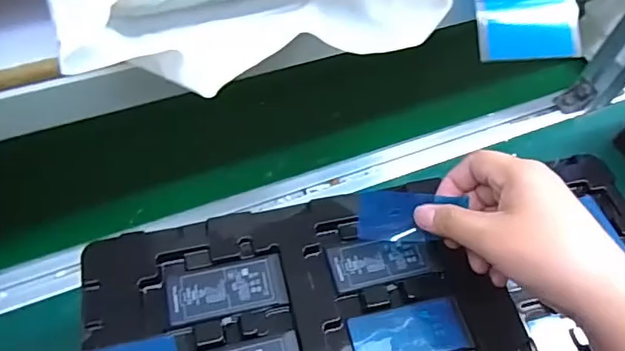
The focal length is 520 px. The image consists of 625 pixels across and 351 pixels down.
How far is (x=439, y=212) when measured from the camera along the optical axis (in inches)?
12.60

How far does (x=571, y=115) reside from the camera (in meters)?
0.665

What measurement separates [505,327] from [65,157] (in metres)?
0.657

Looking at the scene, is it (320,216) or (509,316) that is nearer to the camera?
(509,316)

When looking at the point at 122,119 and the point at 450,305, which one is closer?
the point at 450,305

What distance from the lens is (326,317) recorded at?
1.111 feet

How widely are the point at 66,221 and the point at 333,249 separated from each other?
1.826 ft

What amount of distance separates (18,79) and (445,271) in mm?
318

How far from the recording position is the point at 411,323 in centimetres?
34.1

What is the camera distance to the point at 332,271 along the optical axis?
1.174 ft

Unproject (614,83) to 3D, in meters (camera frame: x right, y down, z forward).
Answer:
(0.379, -0.116, 0.649)

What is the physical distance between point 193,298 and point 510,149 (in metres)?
0.456

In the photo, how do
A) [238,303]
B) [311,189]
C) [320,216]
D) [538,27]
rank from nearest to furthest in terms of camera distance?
[238,303] → [320,216] → [538,27] → [311,189]

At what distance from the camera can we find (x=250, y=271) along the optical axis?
355 mm

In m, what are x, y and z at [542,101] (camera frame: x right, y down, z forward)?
(0.307, -0.099, 0.691)

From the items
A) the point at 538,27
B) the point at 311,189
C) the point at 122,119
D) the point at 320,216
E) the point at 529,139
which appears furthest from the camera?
the point at 122,119

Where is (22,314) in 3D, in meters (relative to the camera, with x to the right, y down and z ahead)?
(-0.295, 0.141, 0.526)

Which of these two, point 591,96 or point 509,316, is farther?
point 591,96

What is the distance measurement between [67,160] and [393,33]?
60.0 centimetres

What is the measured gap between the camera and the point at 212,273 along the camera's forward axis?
1.155 ft

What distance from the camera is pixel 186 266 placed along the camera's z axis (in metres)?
0.355

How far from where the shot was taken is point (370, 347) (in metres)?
0.331

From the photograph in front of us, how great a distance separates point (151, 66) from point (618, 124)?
23.38 inches
